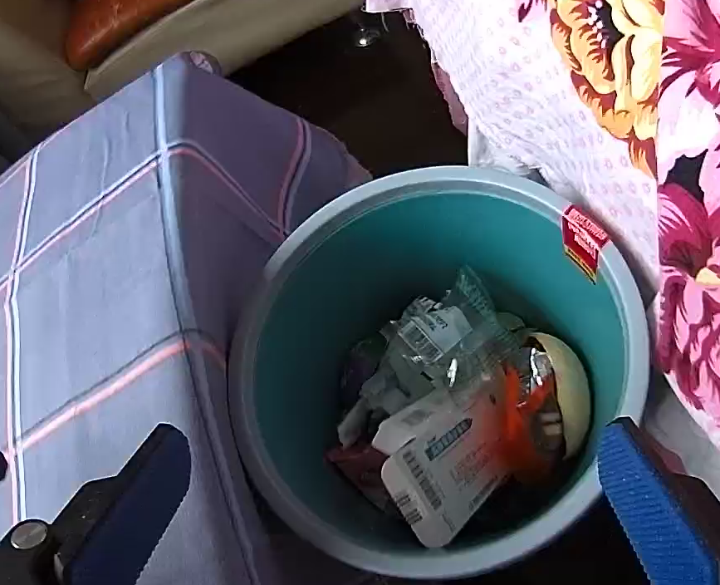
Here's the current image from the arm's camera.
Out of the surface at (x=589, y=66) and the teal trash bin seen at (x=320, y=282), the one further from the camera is the teal trash bin seen at (x=320, y=282).
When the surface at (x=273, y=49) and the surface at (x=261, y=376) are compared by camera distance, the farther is the surface at (x=273, y=49).
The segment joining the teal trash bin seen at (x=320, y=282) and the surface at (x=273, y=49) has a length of 84 cm.
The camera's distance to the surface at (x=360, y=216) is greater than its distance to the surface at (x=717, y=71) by 19 cm.
